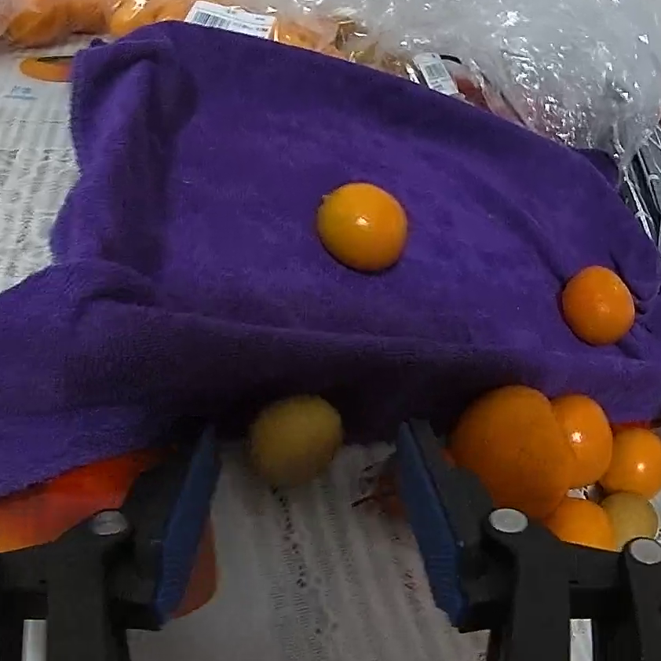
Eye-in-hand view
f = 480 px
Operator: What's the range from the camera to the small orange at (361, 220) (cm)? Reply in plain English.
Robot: Along the camera's viewing axis, the small orange at (361, 220) is 17.0 centimeters out.
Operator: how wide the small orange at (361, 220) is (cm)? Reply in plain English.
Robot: The small orange at (361, 220) is approximately 3.5 centimeters in width.
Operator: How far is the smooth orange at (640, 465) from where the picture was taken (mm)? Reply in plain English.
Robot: In this image, the depth of the smooth orange at (640, 465) is roughly 145 millimeters.
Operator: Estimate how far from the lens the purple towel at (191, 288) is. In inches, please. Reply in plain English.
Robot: The camera is separated from the purple towel at (191, 288) by 6.0 inches.
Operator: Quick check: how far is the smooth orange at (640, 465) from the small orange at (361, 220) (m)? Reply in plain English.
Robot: The Euclidean distance from the smooth orange at (640, 465) to the small orange at (361, 220) measures 0.143 meters.
